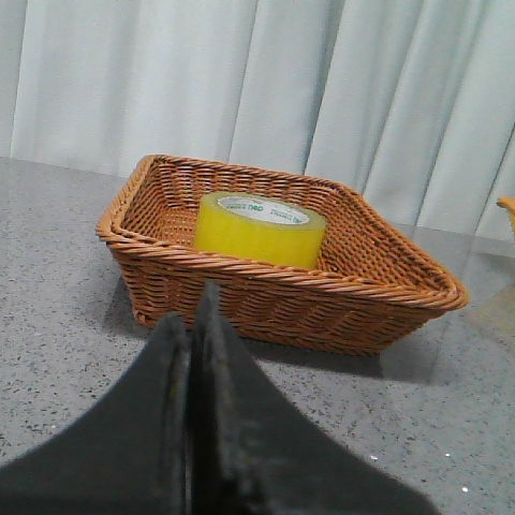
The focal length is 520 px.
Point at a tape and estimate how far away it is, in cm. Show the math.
Location: (246, 225)
Endpoints: (197, 217), (321, 240)
Apparent size = √((321 − 197)² + (240 − 217)²) = 126 px
Physical size ≈ 10.5 cm
Distance = focal length × physical size ÷ apparent size = 520 × 10.5 ÷ 126 = 43.3 cm
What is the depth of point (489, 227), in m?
0.818
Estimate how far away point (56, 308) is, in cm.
36.0
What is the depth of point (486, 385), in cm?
36.1
